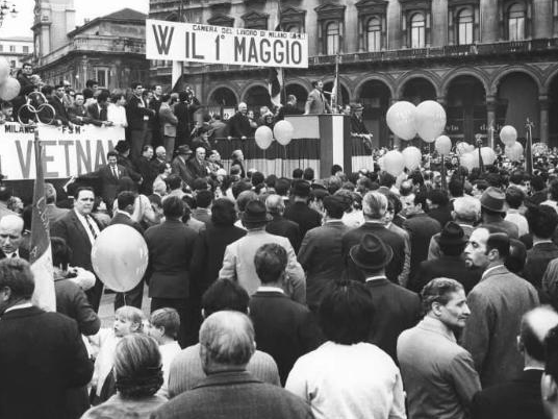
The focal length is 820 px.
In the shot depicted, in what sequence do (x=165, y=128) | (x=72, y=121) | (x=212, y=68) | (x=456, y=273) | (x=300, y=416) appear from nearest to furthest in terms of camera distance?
(x=300, y=416) < (x=456, y=273) < (x=72, y=121) < (x=165, y=128) < (x=212, y=68)

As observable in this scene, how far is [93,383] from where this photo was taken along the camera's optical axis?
16.2ft

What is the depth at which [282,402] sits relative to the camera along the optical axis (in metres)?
3.05

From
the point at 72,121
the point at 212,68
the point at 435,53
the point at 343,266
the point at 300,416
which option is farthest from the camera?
the point at 212,68

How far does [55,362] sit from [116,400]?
3.49 feet

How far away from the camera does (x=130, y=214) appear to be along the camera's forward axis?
352 inches

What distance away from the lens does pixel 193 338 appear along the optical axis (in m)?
7.82

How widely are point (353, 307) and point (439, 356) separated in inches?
26.0

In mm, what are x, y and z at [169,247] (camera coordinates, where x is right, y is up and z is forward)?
(-1020, -353, 7574)

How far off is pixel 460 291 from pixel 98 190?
30.9ft

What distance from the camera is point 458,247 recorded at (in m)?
5.98

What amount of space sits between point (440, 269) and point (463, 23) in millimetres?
41732

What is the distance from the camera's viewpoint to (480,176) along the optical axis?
503 inches

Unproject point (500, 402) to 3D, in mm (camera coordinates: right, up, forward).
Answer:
(921, -804, 3409)

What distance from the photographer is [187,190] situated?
12291 millimetres

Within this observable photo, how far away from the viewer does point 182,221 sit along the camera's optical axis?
8.63m

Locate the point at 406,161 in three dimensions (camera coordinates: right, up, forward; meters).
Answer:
(2.28, 0.87, 14.64)

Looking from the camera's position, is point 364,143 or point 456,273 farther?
point 364,143

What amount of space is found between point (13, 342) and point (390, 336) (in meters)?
2.37

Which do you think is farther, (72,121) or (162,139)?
(162,139)

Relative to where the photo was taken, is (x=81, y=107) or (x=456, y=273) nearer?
(x=456, y=273)

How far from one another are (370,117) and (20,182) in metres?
38.0

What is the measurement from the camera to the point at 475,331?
4875 millimetres
